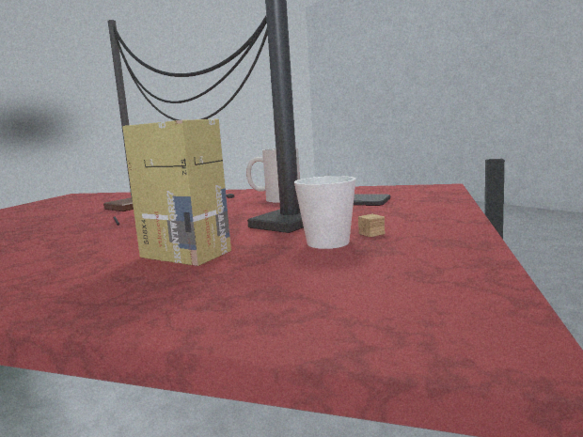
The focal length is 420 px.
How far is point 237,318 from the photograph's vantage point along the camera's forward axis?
33.0 centimetres

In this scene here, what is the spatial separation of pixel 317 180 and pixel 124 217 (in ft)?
1.391

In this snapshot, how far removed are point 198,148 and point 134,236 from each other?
241mm

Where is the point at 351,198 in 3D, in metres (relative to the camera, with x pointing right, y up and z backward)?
(0.070, 0.024, -0.493)

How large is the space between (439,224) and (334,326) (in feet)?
1.078

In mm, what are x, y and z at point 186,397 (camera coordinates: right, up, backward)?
(-346, -587, -1389)

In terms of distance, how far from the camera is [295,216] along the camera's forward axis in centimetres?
61.5

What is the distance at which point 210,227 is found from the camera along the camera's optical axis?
1.562ft

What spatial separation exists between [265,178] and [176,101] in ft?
0.736

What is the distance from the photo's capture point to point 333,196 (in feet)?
1.564

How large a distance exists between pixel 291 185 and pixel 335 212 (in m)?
0.150

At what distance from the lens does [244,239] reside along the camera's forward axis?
566mm

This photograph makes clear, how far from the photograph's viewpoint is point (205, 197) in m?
0.466

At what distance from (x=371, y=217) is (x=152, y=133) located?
28.5 centimetres

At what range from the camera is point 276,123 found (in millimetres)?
602

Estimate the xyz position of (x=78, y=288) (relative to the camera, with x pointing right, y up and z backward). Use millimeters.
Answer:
(-214, -71, -415)

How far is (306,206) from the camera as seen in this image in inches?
19.35

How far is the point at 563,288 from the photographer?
2.063 meters
